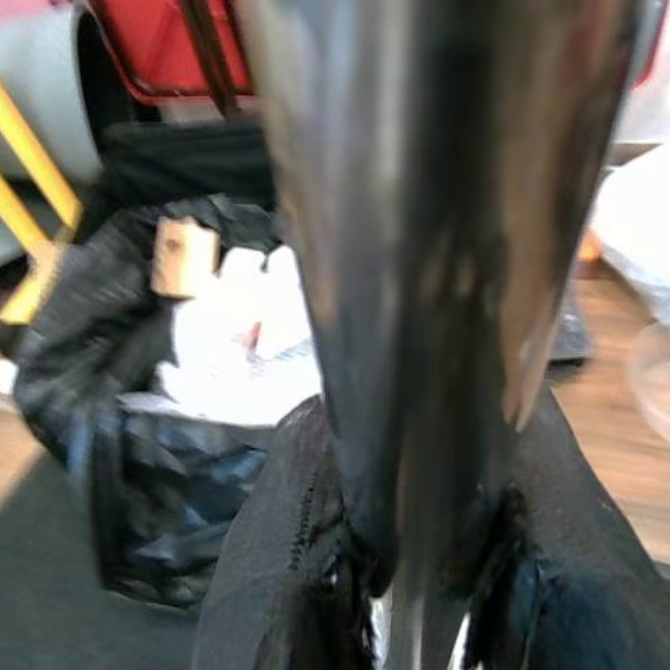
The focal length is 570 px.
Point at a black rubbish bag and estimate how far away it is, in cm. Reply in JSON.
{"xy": [164, 480], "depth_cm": 56.5}
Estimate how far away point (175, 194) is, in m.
0.757
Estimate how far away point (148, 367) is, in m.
0.619
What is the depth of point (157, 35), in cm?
92.6
